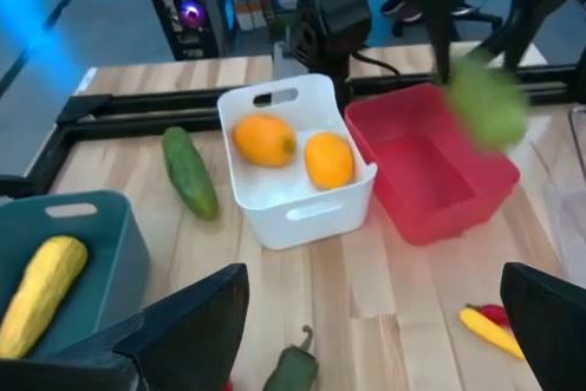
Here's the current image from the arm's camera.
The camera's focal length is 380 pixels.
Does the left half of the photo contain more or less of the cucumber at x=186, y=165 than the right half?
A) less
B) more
B
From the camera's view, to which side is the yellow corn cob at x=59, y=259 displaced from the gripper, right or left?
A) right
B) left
B
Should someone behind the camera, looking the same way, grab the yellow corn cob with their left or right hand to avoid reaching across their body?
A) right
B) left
B
